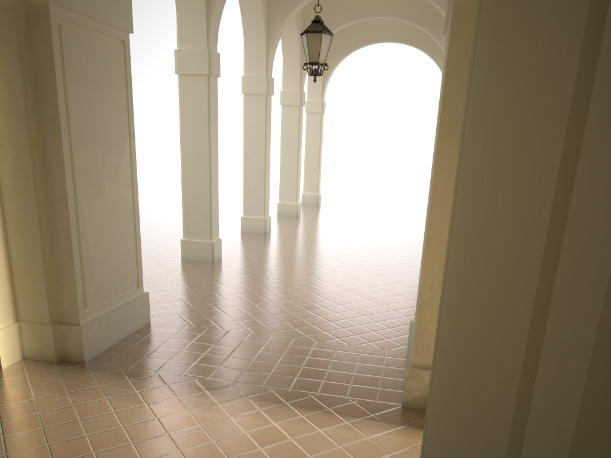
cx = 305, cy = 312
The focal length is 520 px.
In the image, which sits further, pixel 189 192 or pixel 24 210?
pixel 189 192

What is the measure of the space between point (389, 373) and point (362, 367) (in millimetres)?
328

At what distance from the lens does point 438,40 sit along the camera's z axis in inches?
612

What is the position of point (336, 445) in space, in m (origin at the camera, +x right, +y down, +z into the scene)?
(0.27, 1.14, 4.46)

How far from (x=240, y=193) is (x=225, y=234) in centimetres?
1132

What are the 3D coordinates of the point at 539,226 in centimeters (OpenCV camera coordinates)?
(20, -7, 44)

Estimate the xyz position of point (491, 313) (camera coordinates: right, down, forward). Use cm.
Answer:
(23, 0, 64)

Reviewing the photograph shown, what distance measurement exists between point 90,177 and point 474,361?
575cm

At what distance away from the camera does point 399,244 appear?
13.7m

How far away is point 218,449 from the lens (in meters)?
4.32

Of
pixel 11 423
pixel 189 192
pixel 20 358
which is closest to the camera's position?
pixel 11 423

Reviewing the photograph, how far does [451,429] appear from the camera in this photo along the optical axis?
0.95 metres

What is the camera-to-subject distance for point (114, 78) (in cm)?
589

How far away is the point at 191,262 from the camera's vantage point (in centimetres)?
1077

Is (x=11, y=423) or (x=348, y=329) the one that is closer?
(x=11, y=423)

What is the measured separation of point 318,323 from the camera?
7.44m

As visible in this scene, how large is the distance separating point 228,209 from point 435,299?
1514 centimetres

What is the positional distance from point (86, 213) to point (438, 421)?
5.32 meters

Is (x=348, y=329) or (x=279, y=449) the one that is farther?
(x=348, y=329)

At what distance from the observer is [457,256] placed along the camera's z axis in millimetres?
1223

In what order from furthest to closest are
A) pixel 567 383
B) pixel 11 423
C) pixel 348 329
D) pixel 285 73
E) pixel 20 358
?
pixel 285 73
pixel 348 329
pixel 20 358
pixel 11 423
pixel 567 383

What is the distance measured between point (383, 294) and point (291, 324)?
2339 millimetres

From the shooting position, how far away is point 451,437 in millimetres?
939
